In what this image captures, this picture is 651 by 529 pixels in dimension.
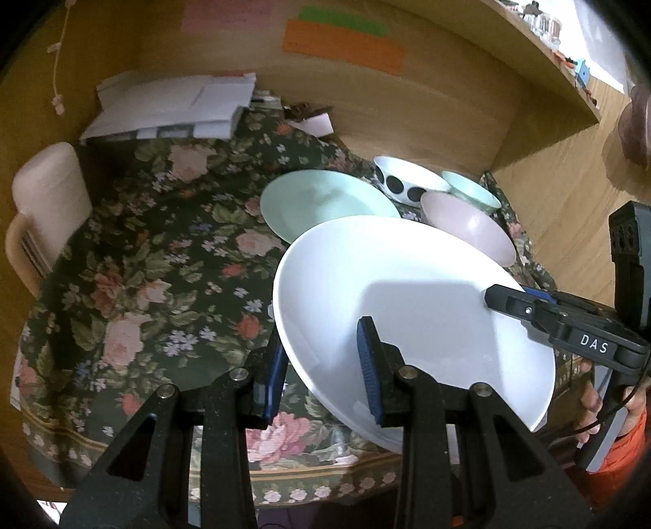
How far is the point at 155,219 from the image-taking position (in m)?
0.250

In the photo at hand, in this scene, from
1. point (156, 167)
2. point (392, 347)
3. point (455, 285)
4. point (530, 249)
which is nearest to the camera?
point (392, 347)

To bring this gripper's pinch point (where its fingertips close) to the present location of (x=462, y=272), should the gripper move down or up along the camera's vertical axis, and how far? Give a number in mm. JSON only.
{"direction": "up", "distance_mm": 27}

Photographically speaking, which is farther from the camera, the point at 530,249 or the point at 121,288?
the point at 530,249

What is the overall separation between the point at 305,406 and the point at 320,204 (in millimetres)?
250

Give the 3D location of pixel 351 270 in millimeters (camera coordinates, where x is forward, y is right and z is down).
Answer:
(150, 17, 4)

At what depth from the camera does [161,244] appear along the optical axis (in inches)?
8.98

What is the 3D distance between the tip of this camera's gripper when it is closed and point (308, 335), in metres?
0.023

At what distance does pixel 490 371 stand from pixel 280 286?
0.453 ft

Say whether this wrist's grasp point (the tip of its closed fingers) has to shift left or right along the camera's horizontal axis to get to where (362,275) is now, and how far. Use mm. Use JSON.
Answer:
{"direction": "right", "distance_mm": 24}

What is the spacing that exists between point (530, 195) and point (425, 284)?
0.446m

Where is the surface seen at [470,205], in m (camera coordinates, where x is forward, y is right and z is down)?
(0.337, 0.230, -0.092)

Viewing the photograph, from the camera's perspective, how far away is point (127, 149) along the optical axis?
0.209m

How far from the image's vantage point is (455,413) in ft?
0.197

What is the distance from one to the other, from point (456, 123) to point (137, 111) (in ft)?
1.790

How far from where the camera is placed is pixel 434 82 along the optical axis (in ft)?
1.102

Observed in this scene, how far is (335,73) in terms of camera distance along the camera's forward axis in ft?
1.062

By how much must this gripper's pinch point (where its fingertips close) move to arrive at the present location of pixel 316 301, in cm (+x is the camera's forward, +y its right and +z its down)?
(-0.3, -0.4, -1.5)

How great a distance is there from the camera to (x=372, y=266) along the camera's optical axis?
0.158 m

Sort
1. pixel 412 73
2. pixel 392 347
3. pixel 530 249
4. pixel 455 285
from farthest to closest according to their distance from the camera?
pixel 530 249, pixel 412 73, pixel 455 285, pixel 392 347

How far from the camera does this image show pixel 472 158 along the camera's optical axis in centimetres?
46.5

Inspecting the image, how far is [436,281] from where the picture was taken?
164mm

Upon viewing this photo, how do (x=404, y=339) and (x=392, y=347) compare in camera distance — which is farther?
(x=404, y=339)

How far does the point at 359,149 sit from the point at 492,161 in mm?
344

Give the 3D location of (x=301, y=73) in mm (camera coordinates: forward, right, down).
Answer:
(319, -37, -310)

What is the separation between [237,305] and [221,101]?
0.216 meters
